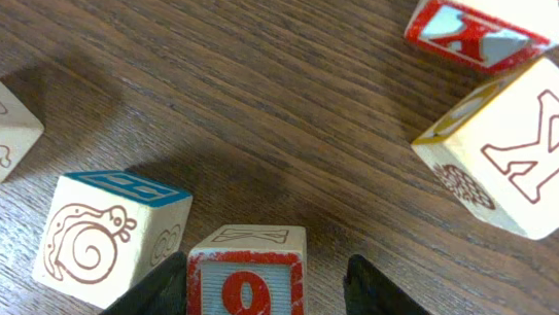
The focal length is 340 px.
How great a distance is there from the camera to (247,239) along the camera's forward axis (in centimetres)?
9.0

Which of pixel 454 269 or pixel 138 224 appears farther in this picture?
pixel 454 269

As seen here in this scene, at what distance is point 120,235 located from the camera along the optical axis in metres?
0.09

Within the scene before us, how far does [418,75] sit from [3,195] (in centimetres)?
15.5

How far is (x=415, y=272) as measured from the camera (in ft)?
0.36

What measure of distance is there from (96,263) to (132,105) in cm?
5.6

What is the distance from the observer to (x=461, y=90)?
107 mm

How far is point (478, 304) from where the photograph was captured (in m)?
0.11

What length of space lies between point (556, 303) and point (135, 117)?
5.81 inches

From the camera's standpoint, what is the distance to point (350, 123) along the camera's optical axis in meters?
0.11

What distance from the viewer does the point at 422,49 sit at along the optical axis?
0.11 meters

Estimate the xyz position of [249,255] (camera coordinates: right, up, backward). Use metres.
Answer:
(-0.007, -0.023, -0.080)

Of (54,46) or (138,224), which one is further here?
(54,46)

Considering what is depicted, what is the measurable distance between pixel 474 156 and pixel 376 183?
0.04 metres

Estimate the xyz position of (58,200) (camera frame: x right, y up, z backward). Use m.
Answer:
(-0.060, -0.012, -0.088)

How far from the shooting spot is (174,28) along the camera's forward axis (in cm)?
11.6

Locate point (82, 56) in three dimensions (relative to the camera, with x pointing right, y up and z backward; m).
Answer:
(-0.073, 0.038, -0.119)

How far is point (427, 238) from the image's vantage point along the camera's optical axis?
108 millimetres

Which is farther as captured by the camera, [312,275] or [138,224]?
[312,275]

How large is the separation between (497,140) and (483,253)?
0.05 meters

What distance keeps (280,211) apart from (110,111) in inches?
2.79
